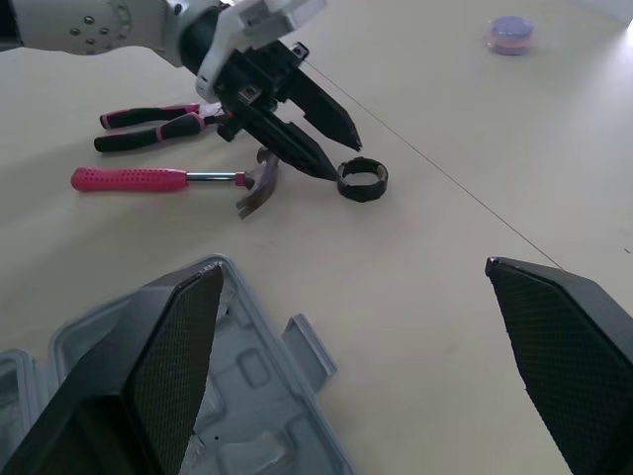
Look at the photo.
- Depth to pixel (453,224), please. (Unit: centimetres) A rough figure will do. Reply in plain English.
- 30 centimeters or so.
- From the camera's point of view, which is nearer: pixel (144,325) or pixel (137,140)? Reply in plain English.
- The closer one is pixel (144,325).
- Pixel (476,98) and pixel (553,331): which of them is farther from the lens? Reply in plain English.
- I think pixel (476,98).
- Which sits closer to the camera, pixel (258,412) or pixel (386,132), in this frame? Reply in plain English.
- Looks like pixel (258,412).
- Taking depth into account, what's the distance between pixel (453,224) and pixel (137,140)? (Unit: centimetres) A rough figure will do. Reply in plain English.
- It's about 30 centimeters.
